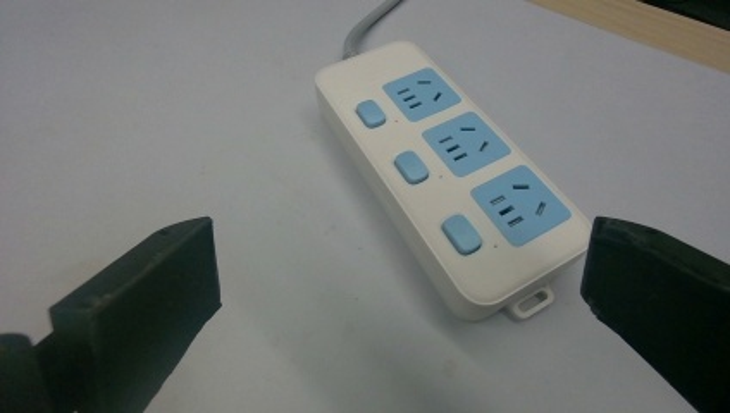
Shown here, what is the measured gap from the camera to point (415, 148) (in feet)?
0.627

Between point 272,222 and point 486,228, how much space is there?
0.366ft

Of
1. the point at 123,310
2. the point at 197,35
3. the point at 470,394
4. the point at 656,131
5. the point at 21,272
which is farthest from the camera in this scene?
the point at 197,35

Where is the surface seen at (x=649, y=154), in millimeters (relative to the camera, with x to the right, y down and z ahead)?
(171, -31, 222)

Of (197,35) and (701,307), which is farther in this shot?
(197,35)

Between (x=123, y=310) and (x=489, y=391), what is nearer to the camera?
(x=123, y=310)

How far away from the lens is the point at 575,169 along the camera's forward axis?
218mm

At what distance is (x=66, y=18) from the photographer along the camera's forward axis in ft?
1.045

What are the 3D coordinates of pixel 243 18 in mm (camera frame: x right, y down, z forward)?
(-100, -156, 309)

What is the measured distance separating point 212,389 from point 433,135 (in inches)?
6.25

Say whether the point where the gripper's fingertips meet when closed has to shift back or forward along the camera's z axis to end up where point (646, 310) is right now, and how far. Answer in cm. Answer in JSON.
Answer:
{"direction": "back", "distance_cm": 3.7}

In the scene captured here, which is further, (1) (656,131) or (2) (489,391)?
(1) (656,131)

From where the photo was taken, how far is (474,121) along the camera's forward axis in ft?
0.654

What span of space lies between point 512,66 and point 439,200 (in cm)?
15.1

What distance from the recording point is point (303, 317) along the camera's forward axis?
0.582ft

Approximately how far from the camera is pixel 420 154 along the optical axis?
189 mm

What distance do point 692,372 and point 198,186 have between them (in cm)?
22.2

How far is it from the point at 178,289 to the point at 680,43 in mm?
371

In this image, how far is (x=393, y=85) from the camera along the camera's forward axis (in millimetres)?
216

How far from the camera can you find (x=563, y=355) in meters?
0.165

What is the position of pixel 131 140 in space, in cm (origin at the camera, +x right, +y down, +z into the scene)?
(-15.1, -4.3, 24.1)

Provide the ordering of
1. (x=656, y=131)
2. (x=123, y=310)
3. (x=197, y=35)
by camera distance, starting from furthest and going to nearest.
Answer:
(x=197, y=35) > (x=656, y=131) > (x=123, y=310)

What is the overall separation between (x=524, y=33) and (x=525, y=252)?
20.5cm

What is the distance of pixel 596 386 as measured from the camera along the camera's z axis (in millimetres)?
158

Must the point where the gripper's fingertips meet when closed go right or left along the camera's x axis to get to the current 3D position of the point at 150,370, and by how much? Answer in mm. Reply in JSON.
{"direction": "left", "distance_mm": 48}

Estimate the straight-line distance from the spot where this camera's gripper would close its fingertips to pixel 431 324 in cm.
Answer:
8.1

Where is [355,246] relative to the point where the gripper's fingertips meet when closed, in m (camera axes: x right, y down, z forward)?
(-0.013, 0.015, 0.084)
